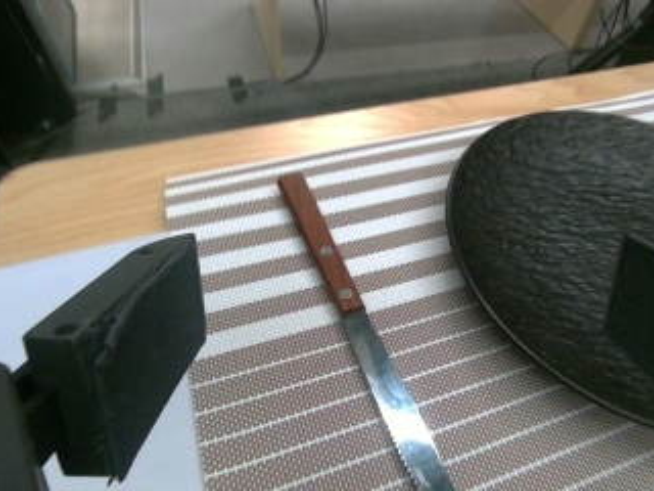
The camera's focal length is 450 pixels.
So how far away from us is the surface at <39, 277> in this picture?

It's roughly 23.2 centimeters from the lens.

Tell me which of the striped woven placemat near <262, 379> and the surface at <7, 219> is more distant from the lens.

My answer is the surface at <7, 219>.

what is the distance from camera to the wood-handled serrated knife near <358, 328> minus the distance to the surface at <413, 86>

I'd say -135.2 centimeters.

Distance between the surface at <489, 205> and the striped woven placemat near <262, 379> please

Best guess: 15.1 centimeters.

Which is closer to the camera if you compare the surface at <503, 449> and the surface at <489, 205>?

Pretty sure it's the surface at <503, 449>.

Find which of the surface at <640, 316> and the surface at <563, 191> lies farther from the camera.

The surface at <563, 191> is deeper.

